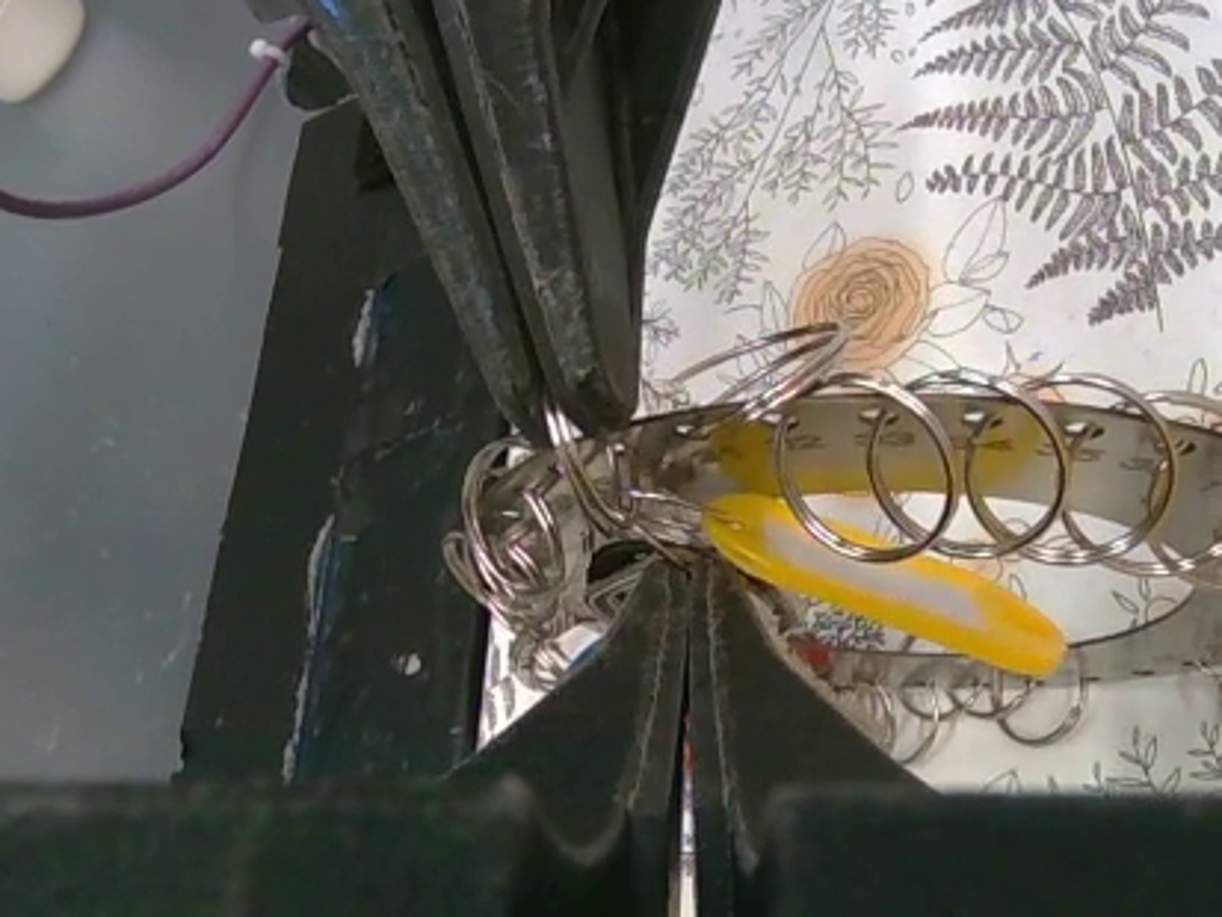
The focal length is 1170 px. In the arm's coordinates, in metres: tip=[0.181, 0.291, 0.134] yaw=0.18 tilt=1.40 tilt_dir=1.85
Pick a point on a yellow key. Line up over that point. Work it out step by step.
Yellow key: at (764, 542)
Where the gripper would land: (691, 588)
Gap right in the picture ≈ 0.013 m
Gap up in the picture ≈ 0.003 m
Picture right, in the arm's axes = (cos(yaw), sin(yaw)) = (cos(0.18), sin(0.18)) = (0.984, 0.179)
Picture up, in the arm's axes = (-sin(yaw), cos(yaw)) = (-0.179, 0.984)
Move = gap right × picture right + gap up × picture up = 0.013 × (0.984, 0.179) + 0.003 × (-0.179, 0.984) = (0.012, 0.005) m
New position = tip + move = (0.181, 0.291) + (0.012, 0.005) = (0.193, 0.296) m
Distance to move = √(0.012² + 0.005²) = 0.013 m
Already lined up (within 0.02 m)? 0.013 < 0.02, so yes
